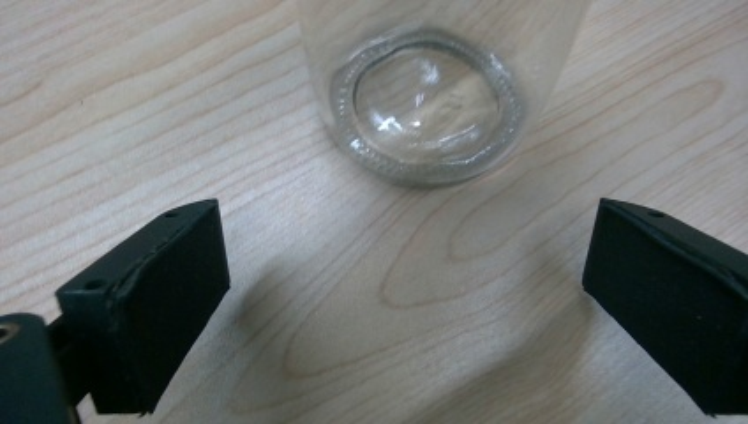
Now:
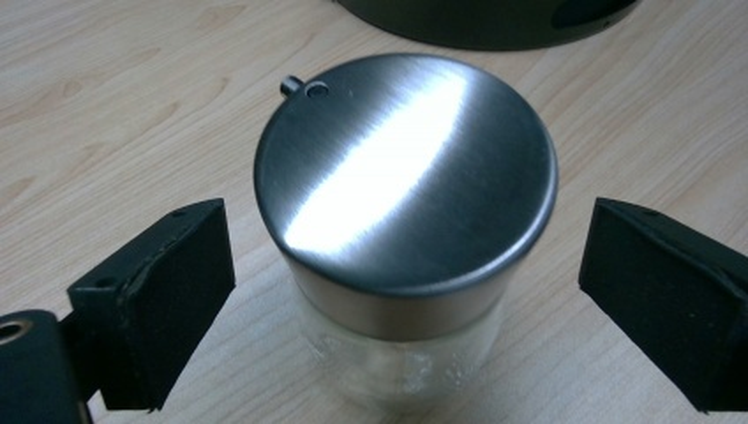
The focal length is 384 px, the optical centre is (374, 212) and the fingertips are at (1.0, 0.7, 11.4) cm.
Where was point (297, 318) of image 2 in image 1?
[309, 84]
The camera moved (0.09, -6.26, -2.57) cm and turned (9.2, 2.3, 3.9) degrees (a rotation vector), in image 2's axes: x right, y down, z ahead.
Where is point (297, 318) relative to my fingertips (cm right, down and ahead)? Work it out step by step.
Match in image 1: (309, 84)
Lens distortion: small
Corrected for the turn = (309, 84) rotated by (-9.2, -2.3, -3.9) degrees = (290, 154)
Shift in y = 154 - 318 = -164 px
Pixels from centre = 154 - 212 = -58 px
Depth = (focal length * move down - pixels from centre * move ahead) / shift = (384 * (-6.26) - (-58) * (-2.57)) / (-164) = (-2403.84 - 149.06) / (-164) = -2552.9 / (-164) = 15.6 cm
Right of the camera = (x - centre x) * depth / focal length = (297 - 374) * 15.6 / 384 = -3.1 cm
Down from the camera = (y - centre y) * depth / focal length = (318 - 212) * 15.6 / 384 = 4.3 cm
Offset = (right, down, depth) - fingertips = (-3.1, 4.3, 15.6) - (1.0, 0.7, 11.4) = (-4.1, 3.6, 4.2) cm
Between the fingers? no
